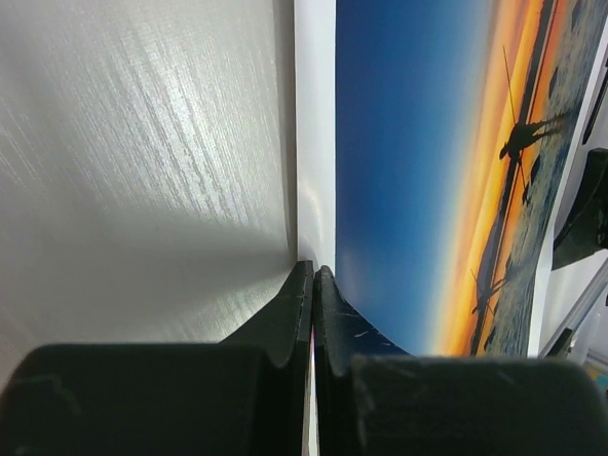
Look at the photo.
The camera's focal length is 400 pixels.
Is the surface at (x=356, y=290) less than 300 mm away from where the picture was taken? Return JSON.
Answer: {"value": true}
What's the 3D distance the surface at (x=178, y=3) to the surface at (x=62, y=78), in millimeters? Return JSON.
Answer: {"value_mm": 30}
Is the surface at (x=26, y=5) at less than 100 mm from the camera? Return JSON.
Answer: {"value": true}
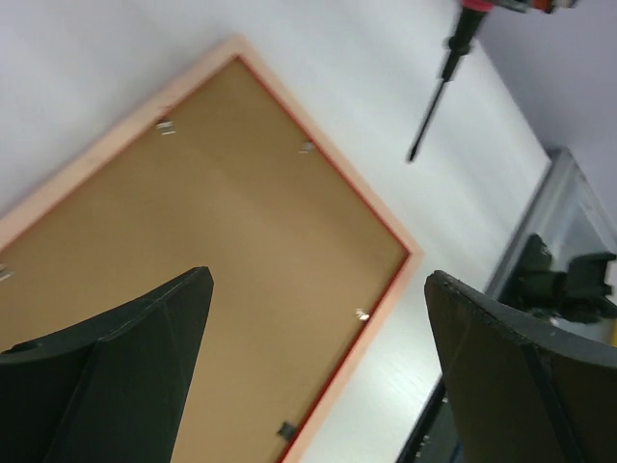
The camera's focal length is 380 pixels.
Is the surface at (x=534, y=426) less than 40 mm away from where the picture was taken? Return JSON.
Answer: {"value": false}
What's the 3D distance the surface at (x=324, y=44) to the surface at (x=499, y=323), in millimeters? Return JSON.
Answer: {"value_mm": 436}
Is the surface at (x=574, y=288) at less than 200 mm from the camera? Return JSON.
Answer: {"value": false}
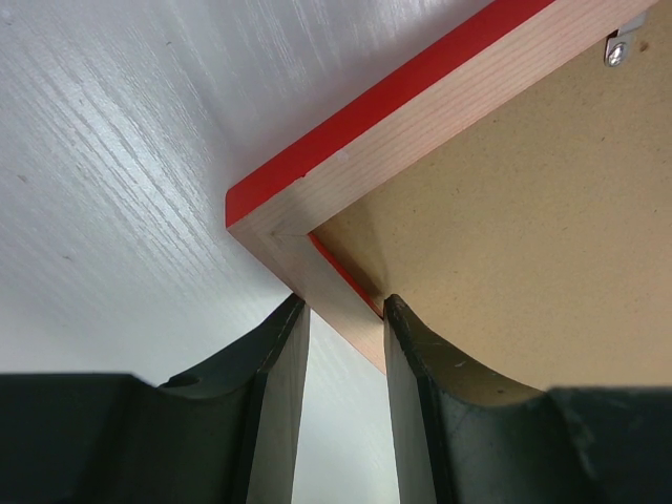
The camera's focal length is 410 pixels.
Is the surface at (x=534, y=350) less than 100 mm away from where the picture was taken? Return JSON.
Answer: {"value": false}
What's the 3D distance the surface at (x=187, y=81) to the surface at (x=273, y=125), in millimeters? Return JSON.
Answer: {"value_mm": 24}
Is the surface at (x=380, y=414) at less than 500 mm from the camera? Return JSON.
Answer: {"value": true}
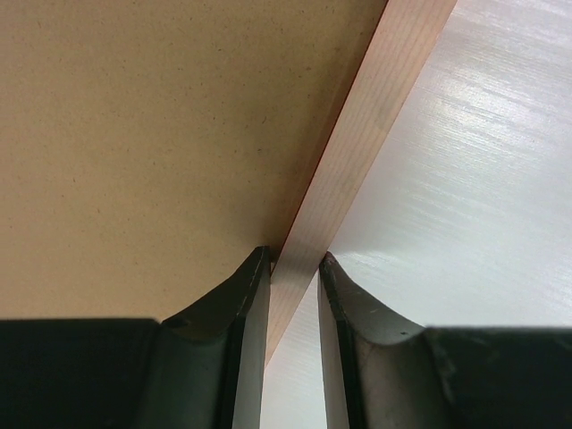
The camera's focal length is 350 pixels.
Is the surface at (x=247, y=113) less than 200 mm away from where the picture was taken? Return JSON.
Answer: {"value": true}
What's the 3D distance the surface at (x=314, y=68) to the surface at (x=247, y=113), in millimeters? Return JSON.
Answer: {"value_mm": 27}
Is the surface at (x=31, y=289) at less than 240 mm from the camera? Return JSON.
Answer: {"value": true}
